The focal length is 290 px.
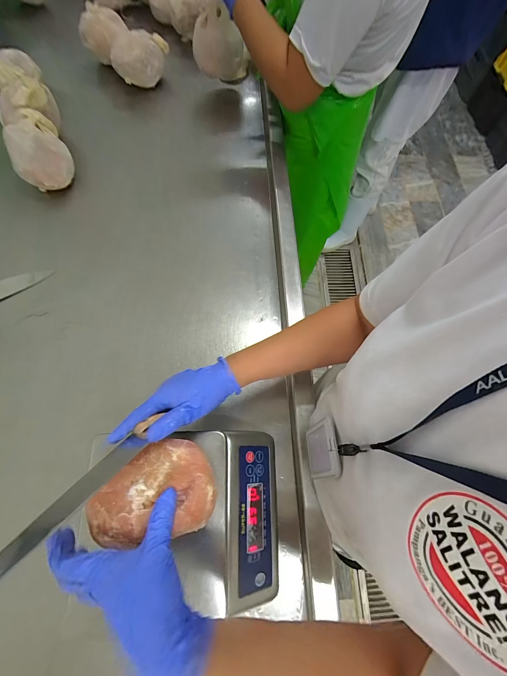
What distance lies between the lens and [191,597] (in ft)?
1.093

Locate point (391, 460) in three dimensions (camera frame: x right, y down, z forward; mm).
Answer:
(110, 98, 230)

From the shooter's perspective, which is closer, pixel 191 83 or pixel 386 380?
pixel 386 380

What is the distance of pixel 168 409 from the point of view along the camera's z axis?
0.353m

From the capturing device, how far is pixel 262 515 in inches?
16.75

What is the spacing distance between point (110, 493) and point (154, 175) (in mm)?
730

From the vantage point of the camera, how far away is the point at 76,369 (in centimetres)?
55.0

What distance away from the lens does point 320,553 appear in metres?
0.417

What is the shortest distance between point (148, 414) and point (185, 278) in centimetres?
35.6

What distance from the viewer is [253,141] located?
2.545 ft

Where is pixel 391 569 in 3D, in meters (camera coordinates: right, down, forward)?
(0.104, 0.173, 0.215)

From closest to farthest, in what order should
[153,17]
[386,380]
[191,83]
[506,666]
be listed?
[506,666], [386,380], [191,83], [153,17]

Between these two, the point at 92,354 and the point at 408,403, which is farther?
the point at 92,354

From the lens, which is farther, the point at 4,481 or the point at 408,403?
the point at 4,481

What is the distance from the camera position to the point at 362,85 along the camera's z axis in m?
0.642

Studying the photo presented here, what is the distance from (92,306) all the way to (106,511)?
1.427ft

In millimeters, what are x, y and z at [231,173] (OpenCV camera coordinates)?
(-58, -432, 753)

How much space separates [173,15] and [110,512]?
145.0 cm

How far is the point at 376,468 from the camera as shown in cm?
24.1

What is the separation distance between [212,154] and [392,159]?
873 millimetres

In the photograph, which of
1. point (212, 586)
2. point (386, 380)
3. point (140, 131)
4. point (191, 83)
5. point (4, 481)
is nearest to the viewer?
point (386, 380)

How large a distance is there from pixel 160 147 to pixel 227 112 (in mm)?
255

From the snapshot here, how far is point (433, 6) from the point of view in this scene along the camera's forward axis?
2.094 feet
